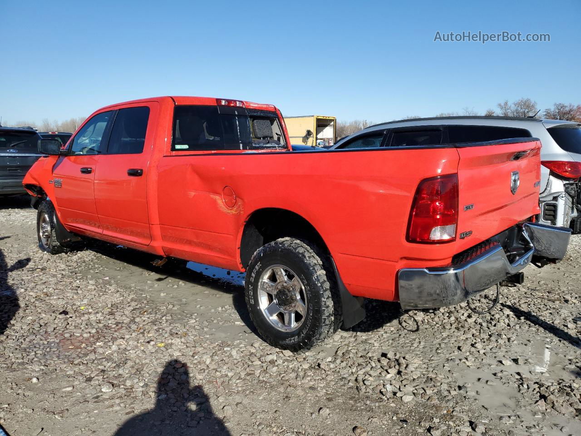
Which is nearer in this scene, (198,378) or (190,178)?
(198,378)

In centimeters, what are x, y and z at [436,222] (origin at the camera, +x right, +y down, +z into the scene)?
(85, 3, 263)

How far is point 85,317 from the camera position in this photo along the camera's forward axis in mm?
4270

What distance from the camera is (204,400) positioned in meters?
2.86

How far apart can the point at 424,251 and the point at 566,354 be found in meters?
1.67

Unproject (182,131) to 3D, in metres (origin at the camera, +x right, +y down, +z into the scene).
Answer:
(-1.12, -0.89, 4.67)

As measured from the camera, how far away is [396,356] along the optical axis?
3.39m

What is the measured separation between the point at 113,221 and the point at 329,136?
88.1 ft

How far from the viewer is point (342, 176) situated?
2924 millimetres

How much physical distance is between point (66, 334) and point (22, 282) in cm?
194

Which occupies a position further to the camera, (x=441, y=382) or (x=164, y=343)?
(x=164, y=343)

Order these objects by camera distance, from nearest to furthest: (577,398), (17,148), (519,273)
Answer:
1. (577,398)
2. (519,273)
3. (17,148)

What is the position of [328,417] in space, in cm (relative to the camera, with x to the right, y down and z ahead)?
(22, 118, 267)

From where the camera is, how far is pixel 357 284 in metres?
3.01

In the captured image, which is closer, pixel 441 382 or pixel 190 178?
pixel 441 382

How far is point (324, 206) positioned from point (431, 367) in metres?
1.40

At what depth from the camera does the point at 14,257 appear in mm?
6559

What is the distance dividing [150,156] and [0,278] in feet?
9.17

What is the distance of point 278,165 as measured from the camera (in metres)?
3.30

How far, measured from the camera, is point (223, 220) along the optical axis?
3.78 meters

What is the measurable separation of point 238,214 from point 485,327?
7.64ft

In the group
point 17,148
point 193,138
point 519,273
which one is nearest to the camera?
point 519,273

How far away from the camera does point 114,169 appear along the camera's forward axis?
15.7ft
